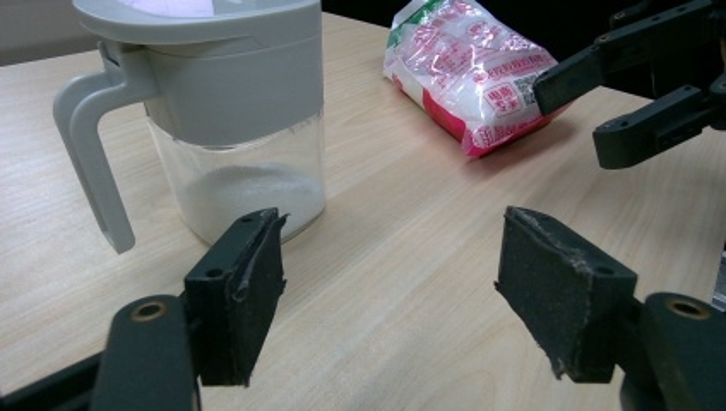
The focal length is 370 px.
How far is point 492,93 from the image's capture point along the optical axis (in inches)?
10.62

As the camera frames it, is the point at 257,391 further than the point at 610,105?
No

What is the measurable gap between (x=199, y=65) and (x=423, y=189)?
0.15 meters

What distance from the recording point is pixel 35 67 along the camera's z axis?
0.37 metres

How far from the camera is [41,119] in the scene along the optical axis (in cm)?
29.0

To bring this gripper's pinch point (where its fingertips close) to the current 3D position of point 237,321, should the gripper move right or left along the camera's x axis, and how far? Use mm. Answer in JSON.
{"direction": "left", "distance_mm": 34}

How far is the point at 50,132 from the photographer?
273 mm

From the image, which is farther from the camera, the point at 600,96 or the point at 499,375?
the point at 600,96

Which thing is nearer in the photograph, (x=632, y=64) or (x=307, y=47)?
(x=307, y=47)

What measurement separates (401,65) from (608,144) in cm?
22.6

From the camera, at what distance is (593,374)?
0.228 feet

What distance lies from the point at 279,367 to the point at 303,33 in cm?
13.1

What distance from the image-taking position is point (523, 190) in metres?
0.25

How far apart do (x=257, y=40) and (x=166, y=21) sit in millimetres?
29

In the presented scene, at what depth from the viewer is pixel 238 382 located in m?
0.07

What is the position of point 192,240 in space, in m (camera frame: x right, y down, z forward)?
(-0.088, 0.019, 0.193)

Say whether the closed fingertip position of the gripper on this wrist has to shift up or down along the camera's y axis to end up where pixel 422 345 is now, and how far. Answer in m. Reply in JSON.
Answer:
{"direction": "down", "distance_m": 0.051}

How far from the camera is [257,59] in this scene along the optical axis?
0.444 ft

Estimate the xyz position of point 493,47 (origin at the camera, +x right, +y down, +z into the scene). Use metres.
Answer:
(0.110, -0.130, 0.304)

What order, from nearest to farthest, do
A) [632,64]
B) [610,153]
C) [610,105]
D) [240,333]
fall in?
[240,333] → [610,153] → [632,64] → [610,105]

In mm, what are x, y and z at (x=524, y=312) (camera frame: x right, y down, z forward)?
(39, 26, 87)

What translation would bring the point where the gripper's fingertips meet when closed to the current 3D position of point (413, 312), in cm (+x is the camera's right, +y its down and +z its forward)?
(1.3, 4.1, 5.3)

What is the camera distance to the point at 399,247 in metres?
0.20

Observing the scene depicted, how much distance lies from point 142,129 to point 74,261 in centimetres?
13.9

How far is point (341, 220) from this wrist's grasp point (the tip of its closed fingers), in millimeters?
102

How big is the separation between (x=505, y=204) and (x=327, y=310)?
5.38 inches

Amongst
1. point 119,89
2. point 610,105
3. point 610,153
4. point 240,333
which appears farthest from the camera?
point 610,105
